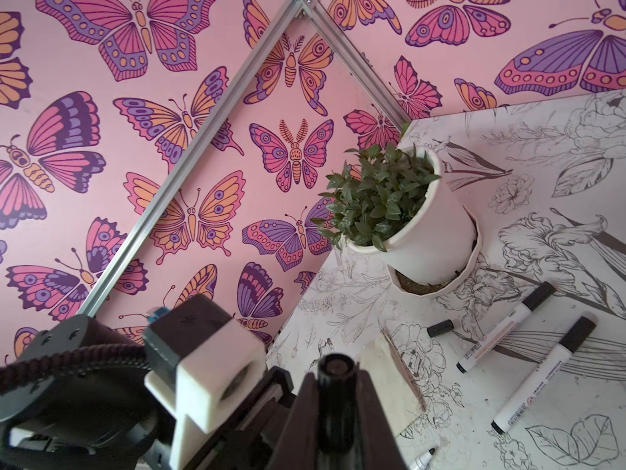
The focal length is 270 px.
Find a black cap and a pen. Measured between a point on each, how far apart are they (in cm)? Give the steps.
Black cap: pixel (575, 337), depth ~ 26.3 cm
Pen: pixel (545, 289), depth ~ 30.2 cm
Offset across the image ~ 3.7 cm
Depth offset = 30.2 - 26.3 = 3.9 cm
Straight-line distance = sqrt(offset across the image**2 + depth offset**2) = sqrt(3.7**2 + 3.9**2) = 5.4 cm
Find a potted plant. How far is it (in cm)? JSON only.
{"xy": [409, 222], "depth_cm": 31.8}
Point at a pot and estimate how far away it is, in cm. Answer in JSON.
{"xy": [428, 252], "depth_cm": 35.8}
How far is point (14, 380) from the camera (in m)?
0.106
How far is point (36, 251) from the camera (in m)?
0.538
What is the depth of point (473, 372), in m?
0.325
